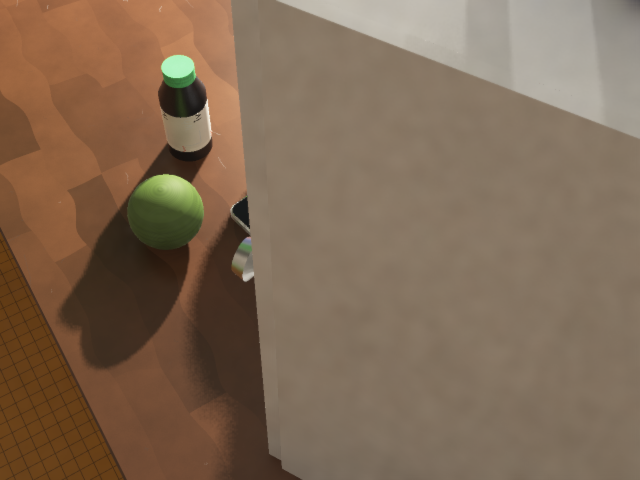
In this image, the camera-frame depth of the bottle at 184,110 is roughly 0.795 metres.
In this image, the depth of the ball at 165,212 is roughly 0.742 metres.
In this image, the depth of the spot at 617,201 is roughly 0.276 metres.
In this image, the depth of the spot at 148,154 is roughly 0.860 metres.
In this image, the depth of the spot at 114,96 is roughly 0.905 metres.
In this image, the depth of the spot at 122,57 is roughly 0.939 metres.
